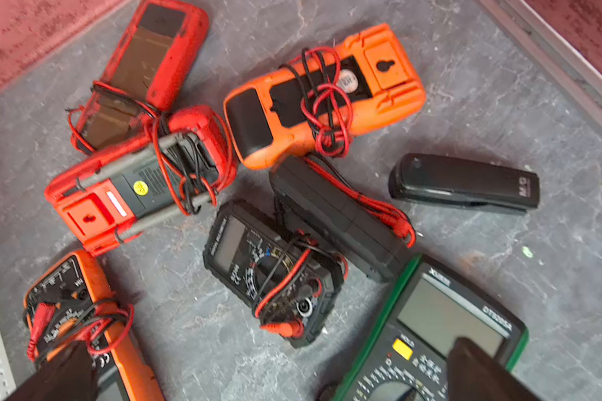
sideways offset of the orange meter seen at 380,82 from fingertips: right by 9.8 centimeters
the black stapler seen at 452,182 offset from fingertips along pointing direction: 17.6 centimeters
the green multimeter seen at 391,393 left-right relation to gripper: right
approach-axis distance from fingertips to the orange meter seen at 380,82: 24.7 centimeters
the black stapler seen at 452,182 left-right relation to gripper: right
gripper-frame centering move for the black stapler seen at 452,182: right by 14.0 centimeters and down by 5.2 centimeters
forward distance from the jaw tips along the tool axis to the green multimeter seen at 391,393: 9.9 centimeters
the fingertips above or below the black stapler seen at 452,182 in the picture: below
